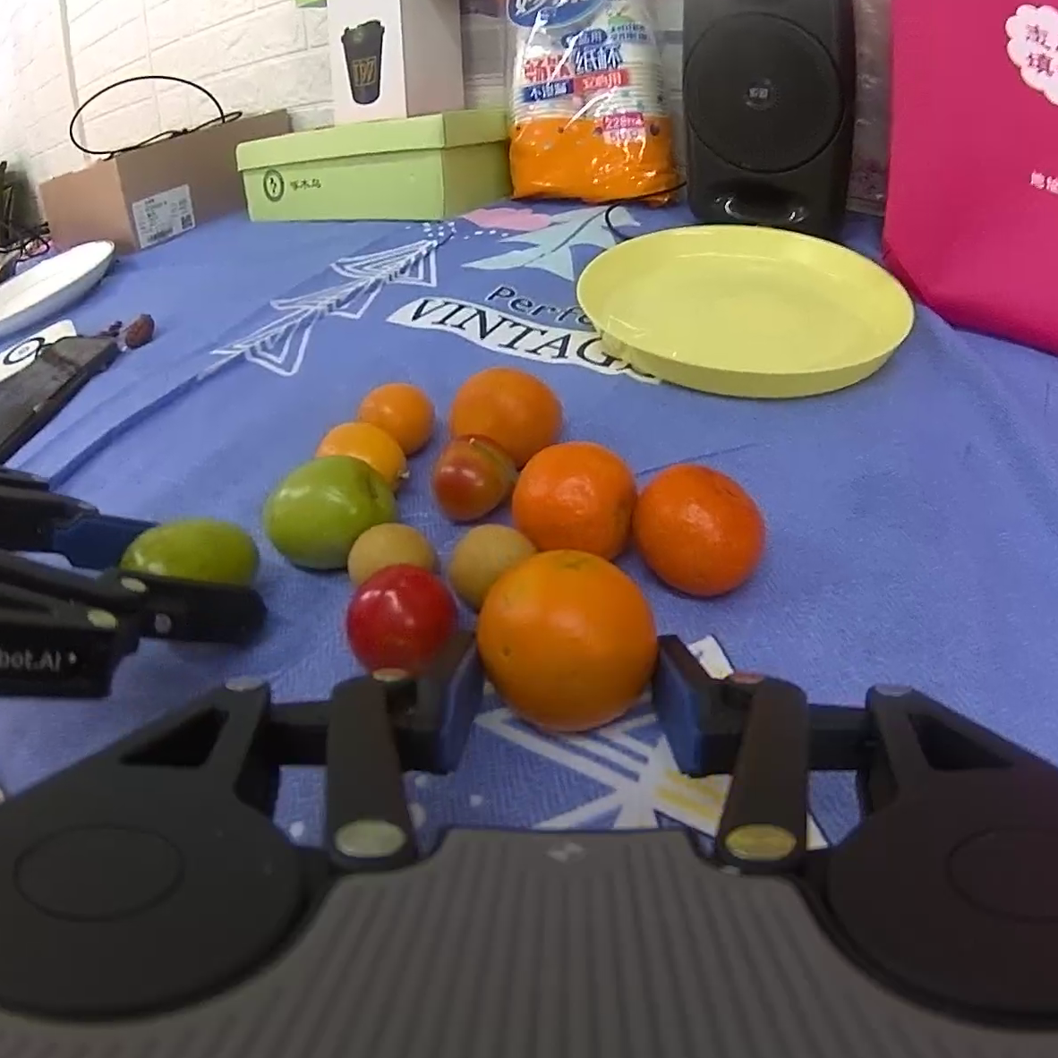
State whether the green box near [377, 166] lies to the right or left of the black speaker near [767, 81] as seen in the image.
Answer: left
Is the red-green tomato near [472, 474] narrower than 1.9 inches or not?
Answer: yes
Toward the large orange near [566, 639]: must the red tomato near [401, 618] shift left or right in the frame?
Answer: right
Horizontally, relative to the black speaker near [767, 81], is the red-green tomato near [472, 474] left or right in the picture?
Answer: left
